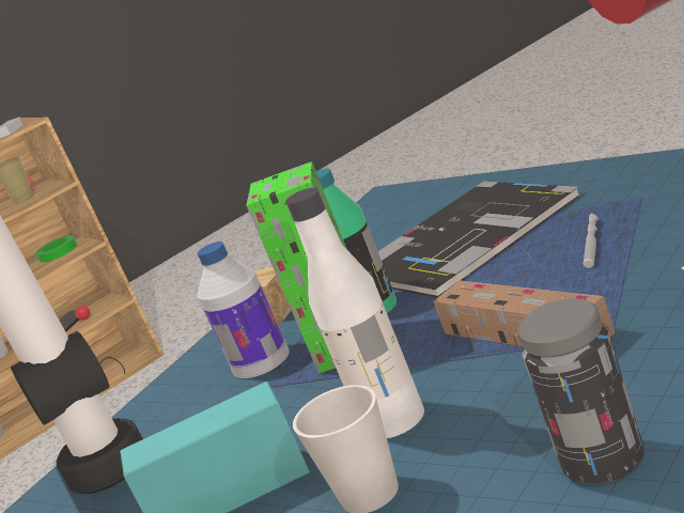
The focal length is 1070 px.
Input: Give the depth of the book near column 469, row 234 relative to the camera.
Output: About 128 cm.
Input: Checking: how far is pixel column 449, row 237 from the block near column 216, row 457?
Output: About 48 cm.
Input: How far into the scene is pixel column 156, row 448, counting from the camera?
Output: About 93 cm.
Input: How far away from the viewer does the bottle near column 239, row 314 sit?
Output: About 114 cm.
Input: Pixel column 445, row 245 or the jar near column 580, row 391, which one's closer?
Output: The jar near column 580, row 391.
